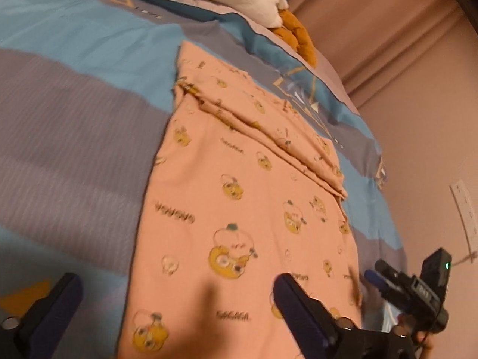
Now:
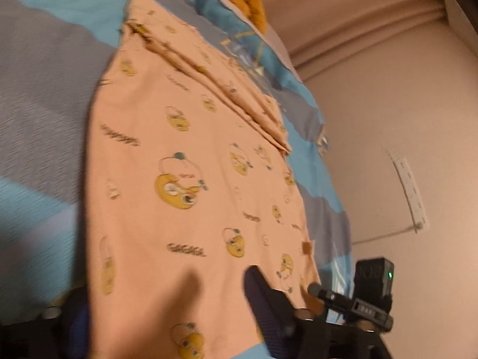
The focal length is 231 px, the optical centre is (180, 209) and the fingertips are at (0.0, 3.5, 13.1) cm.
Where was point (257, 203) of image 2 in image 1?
[308, 261]
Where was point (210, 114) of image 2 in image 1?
[265, 173]
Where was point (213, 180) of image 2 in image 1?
[264, 246]
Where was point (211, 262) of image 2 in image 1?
[254, 325]
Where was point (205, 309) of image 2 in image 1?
out of view
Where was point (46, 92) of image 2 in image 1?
[106, 172]
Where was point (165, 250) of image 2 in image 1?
[212, 317]
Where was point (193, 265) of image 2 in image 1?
[237, 329]
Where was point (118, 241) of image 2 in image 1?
[170, 312]
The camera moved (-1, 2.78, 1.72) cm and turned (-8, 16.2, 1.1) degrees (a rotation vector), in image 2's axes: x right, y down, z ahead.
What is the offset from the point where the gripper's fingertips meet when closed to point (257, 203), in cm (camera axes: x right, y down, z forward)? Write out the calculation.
In image 1: (308, 261)
Lens distortion: too large to triangulate
Estimated depth ≈ 24.0 cm
Right of the camera ≈ 8.4 cm
Down from the camera ≈ -0.6 cm
Offset = (right, down, depth) − fingertips = (8.4, -0.6, 24.0) − (0.0, 3.5, 13.1) = (8.4, -4.1, 10.9) cm
Between the fingers? no
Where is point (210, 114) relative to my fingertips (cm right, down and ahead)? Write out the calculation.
In image 1: (265, 173)
Lens distortion: too large to triangulate
Estimated depth ≈ 23.9 cm
Right of the camera ≈ 3.4 cm
Down from the camera ≈ -10.5 cm
Offset = (right, down, depth) − fingertips = (3.4, -10.5, 23.9) − (0.0, 3.5, 13.1) = (3.4, -14.0, 10.8) cm
Between the fingers? no
